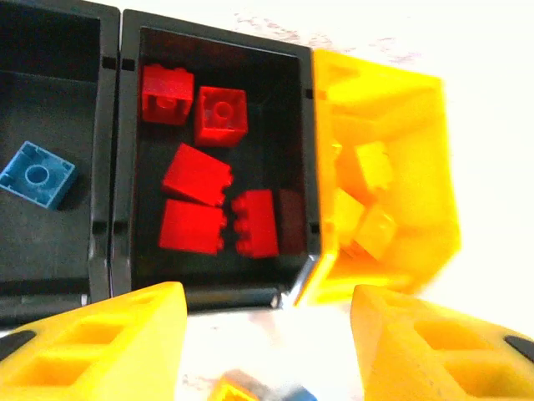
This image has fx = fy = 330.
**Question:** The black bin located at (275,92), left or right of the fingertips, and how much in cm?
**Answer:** Right: 0.3 cm.

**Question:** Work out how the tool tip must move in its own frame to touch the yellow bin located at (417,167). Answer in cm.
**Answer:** Right: 12.1 cm, down: 3.7 cm and forward: 18.1 cm.

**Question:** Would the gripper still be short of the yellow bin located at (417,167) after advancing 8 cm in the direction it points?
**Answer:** Yes.

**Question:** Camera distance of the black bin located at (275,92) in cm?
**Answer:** About 25.0 cm.

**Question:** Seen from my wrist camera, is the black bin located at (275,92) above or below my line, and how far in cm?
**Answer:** Up: 2.1 cm.

